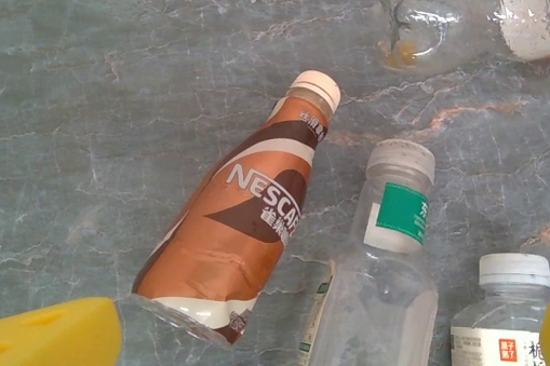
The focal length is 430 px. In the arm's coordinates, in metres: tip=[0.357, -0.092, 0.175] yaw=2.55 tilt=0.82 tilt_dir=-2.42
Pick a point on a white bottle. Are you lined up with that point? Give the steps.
White bottle: at (502, 350)
Going straight down, the gripper lands at: (258, 313)
Gap right in the image ≈ 0.125 m
Gap up in the image ≈ -0.019 m
Image right, in the arm's axes = (cos(yaw), sin(yaw)) = (cos(2.55), sin(2.55)) = (-0.830, 0.558)
Image up, in the arm's axes = (-sin(yaw), cos(yaw)) = (-0.558, -0.830)
Move = gap right × image right + gap up × image up = 0.125 × (-0.830, 0.558) + (-0.019) × (-0.558, -0.830) = (-0.093, 0.086) m
Goal = tip + move = (0.357, -0.092) + (-0.093, 0.086) = (0.264, -0.006) m
Length of the move = √((-0.093)² + 0.086²) = 0.127 m
Lined up (within 0.02 m)? 0.127 ≥ 0.02, so no
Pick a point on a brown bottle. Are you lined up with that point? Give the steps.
Brown bottle: at (228, 236)
Going straight down, the gripper lands at: (258, 313)
Gap right in the image ≈ -0.021 m
Gap up in the image ≈ 0.034 m
Image right, in the arm's axes = (cos(yaw), sin(yaw)) = (cos(2.55), sin(2.55)) = (-0.830, 0.558)
Image up, in the arm's axes = (-sin(yaw), cos(yaw)) = (-0.558, -0.830)
Move = gap right × image right + gap up × image up = -0.021 × (-0.830, 0.558) + 0.034 × (-0.558, -0.830) = (-0.002, -0.040) m
Goal = tip + move = (0.357, -0.092) + (-0.002, -0.040) = (0.355, -0.132) m
Length of the move = √((-0.002)² + (-0.040)²) = 0.040 m
Lined up (within 0.02 m)? 0.040 ≥ 0.02, so no
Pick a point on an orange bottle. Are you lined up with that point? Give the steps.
Orange bottle: at (525, 4)
Going straight down, the gripper lands at: (258, 313)
Gap right in the image ≈ 0.164 m
Gap up in the image ≈ 0.195 m
Image right, in the arm's axes = (cos(yaw), sin(yaw)) = (cos(2.55), sin(2.55)) = (-0.830, 0.558)
Image up, in the arm's axes = (-sin(yaw), cos(yaw)) = (-0.558, -0.830)
Move = gap right × image right + gap up × image up = 0.164 × (-0.830, 0.558) + 0.195 × (-0.558, -0.830) = (-0.245, -0.070) m
Goal = tip + move = (0.357, -0.092) + (-0.245, -0.070) = (0.112, -0.162) m
Length of the move = √((-0.245)² + (-0.070)²) = 0.255 m
Lined up (within 0.02 m)? 0.255 ≥ 0.02, so no
